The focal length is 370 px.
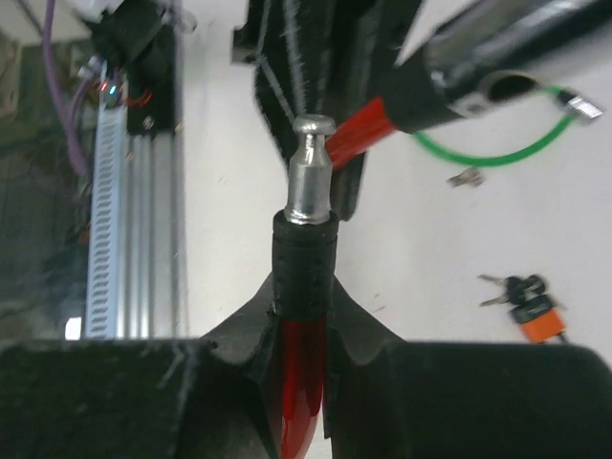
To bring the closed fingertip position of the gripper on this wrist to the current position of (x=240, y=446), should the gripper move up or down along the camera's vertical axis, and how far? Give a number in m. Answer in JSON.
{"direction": "down", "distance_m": 0.017}

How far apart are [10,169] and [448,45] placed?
2.185 feet

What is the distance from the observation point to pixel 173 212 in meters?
0.50

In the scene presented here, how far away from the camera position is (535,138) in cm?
50.1

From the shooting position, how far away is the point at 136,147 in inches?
20.71

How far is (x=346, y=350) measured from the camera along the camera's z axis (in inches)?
2.77

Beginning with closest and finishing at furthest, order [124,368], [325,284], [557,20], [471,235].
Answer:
[124,368] → [557,20] → [325,284] → [471,235]

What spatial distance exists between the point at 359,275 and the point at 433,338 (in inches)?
4.45

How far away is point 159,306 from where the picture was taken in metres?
0.46

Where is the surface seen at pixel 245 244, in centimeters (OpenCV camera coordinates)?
(-7.9, 1.6, 47.6)

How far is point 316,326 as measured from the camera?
9.9 centimetres

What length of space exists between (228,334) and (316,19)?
0.393ft

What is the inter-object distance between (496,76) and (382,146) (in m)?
0.44

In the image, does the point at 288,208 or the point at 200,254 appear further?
the point at 200,254

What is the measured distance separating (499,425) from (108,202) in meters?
0.56

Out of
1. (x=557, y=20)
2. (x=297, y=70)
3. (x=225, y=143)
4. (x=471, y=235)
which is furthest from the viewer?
(x=225, y=143)

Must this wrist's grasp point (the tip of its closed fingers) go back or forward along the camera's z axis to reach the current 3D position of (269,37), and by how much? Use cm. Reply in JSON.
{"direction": "forward", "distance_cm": 1.8}

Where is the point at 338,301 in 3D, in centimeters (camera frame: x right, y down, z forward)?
(0.9, 2.0, 10.5)

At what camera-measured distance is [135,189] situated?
1.665ft

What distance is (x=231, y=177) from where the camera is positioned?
1.652 ft

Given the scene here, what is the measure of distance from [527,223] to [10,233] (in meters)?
0.68

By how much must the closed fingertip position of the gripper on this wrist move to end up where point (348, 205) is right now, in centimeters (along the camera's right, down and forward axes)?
(2.0, -3.0, 2.0)

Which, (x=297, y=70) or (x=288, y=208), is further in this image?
(x=297, y=70)

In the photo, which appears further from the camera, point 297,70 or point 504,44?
point 297,70

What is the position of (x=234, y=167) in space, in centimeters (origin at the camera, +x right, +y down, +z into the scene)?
(-9.9, -8.8, 50.7)

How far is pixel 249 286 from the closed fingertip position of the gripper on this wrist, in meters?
0.32

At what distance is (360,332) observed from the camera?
8.3 centimetres
